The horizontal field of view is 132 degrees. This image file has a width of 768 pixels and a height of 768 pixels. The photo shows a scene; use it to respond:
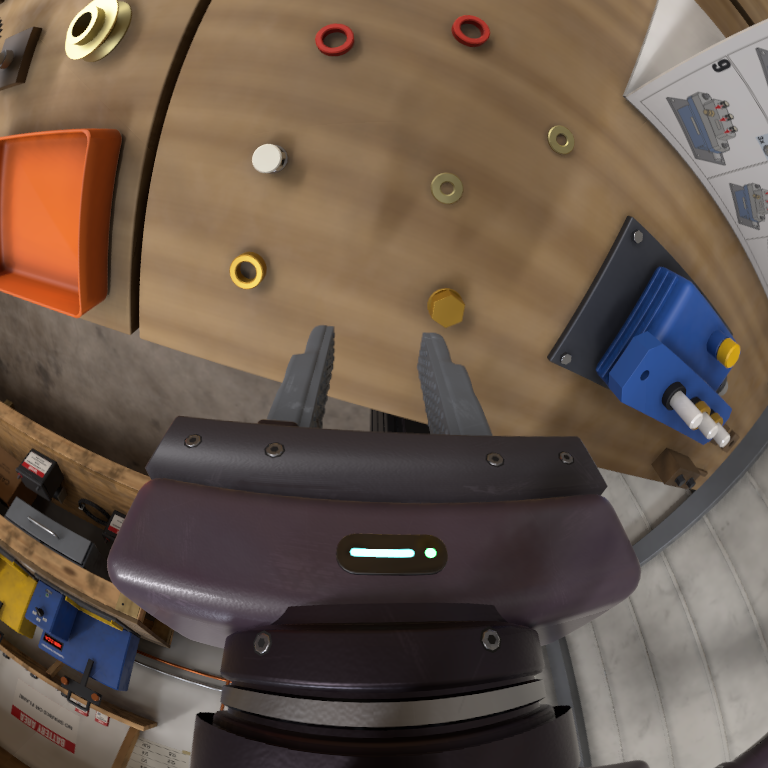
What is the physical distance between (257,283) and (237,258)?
0.023m

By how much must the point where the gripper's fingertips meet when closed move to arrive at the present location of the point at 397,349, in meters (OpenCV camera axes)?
(0.014, -0.009, 0.099)

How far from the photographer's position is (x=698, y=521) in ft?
1.636

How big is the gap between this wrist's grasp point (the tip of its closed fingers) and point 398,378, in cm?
11.6

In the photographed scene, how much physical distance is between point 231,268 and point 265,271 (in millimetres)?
25

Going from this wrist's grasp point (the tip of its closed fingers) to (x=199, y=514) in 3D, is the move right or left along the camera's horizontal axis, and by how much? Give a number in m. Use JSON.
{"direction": "left", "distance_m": 0.031}

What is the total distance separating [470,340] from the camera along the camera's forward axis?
0.258 metres

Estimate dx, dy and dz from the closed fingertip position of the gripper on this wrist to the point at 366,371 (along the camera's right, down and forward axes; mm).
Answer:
(-11, 8, 110)

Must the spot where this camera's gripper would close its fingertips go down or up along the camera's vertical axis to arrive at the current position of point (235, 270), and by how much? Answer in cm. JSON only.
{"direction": "up", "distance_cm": 6.1}

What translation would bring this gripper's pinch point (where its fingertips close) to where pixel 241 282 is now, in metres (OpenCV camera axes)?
(-0.098, -0.054, 0.052)

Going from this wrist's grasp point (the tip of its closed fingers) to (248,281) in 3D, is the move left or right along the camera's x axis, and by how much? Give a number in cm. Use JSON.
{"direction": "left", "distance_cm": 9.3}

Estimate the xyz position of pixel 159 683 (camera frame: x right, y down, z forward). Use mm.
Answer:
(-1082, 1444, 867)

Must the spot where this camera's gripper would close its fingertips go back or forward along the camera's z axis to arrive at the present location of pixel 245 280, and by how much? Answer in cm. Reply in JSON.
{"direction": "forward", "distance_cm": 5.5}

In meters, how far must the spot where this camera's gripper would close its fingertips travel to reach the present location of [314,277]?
0.097

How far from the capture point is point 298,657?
3.2 centimetres

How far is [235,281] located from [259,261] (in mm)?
24

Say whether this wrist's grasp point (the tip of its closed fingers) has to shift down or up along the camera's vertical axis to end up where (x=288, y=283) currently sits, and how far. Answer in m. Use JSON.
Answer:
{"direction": "up", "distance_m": 0.054}

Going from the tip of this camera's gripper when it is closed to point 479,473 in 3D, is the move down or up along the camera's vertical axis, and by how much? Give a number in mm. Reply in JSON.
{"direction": "down", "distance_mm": 38}

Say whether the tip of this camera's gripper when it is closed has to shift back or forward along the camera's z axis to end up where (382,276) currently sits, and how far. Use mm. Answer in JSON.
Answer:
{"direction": "forward", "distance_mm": 64}

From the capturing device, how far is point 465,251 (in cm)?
21.7
